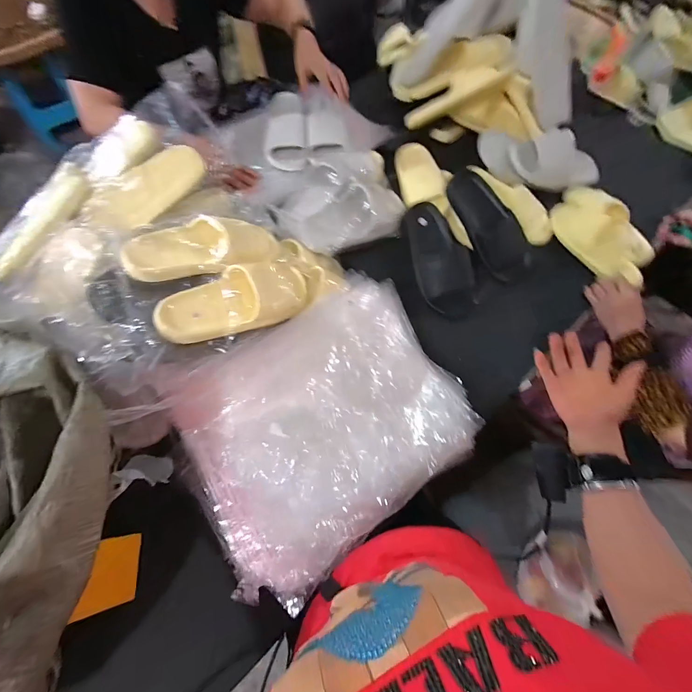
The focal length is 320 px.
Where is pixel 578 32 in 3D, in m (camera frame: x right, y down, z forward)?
(0.759, -1.024, 1.051)

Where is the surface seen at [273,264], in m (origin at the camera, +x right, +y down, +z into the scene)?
(-0.135, -0.153, 0.600)

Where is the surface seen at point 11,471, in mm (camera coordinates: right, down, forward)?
(-383, 143, 369)

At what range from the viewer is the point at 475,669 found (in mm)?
172

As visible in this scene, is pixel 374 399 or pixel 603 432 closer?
pixel 603 432

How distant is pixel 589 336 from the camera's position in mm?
747

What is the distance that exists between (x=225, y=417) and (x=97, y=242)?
0.362 metres

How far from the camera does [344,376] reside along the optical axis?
557 mm

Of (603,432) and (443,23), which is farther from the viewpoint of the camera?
(443,23)

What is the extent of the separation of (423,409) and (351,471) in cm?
15.6

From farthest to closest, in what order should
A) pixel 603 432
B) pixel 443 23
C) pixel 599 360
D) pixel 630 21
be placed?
pixel 630 21 > pixel 443 23 > pixel 599 360 > pixel 603 432

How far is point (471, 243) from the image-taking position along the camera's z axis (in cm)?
74.0

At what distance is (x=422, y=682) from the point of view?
0.569ft

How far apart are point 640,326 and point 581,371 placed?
1.205ft

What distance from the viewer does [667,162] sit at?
3.544 feet

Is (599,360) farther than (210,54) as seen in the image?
No

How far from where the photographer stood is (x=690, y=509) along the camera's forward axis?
4.413 ft

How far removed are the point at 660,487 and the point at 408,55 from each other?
1899 mm

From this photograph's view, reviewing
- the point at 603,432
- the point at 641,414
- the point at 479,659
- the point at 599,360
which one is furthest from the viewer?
the point at 641,414

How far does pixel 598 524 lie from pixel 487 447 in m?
0.456

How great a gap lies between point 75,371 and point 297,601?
0.391m

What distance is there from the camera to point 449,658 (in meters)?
0.178

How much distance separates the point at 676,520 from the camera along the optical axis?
139.5 centimetres
